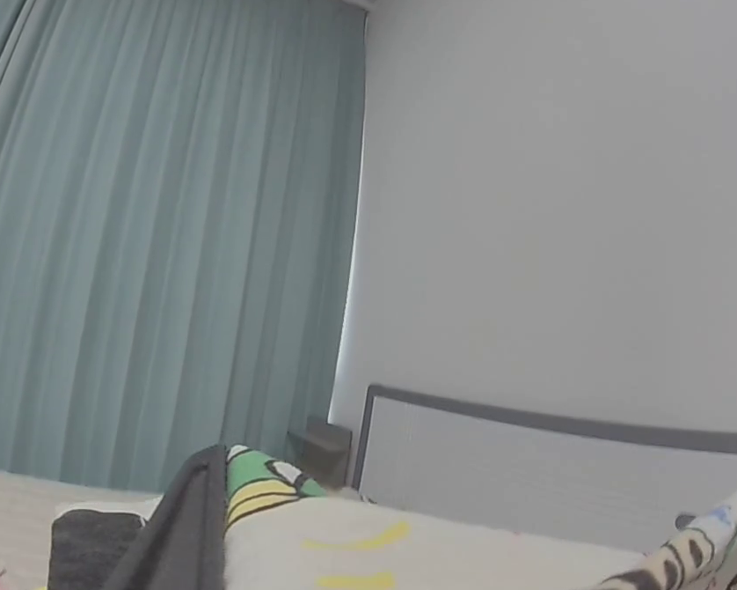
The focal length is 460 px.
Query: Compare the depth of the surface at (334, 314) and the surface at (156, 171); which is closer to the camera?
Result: surface at (156, 171)
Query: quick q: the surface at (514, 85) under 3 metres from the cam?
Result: yes
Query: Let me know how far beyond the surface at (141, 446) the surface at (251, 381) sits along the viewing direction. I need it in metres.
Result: 0.29
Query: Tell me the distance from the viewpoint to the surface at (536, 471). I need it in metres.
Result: 1.20
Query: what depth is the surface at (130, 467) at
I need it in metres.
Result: 1.55
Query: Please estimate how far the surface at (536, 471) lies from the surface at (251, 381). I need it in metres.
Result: 1.14
